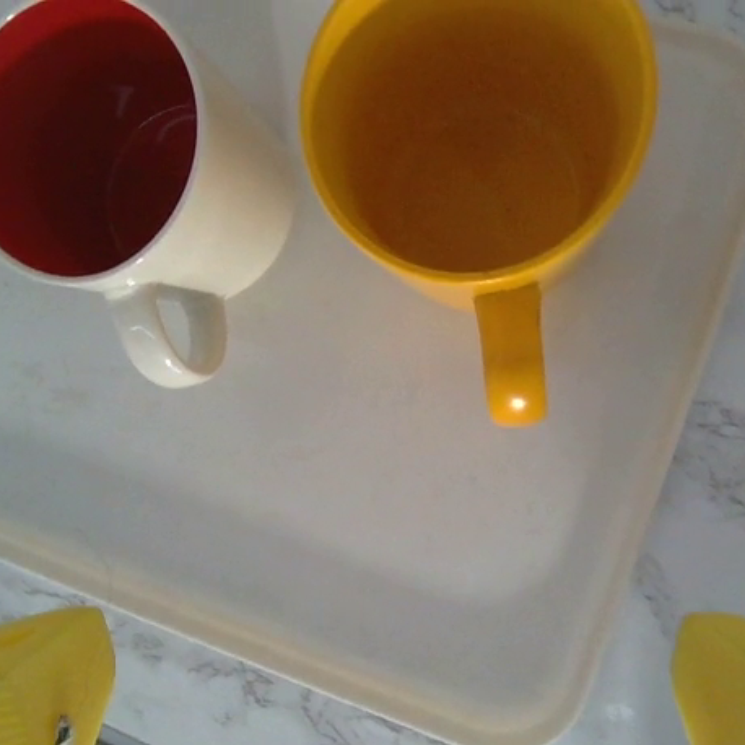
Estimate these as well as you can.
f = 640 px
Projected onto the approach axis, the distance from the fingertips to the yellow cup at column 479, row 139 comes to 18 centimeters.
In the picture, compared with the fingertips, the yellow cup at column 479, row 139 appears higher.
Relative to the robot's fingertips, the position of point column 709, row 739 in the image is lower.
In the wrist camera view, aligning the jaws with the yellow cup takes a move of 3 centimeters right and 6 centimeters up.
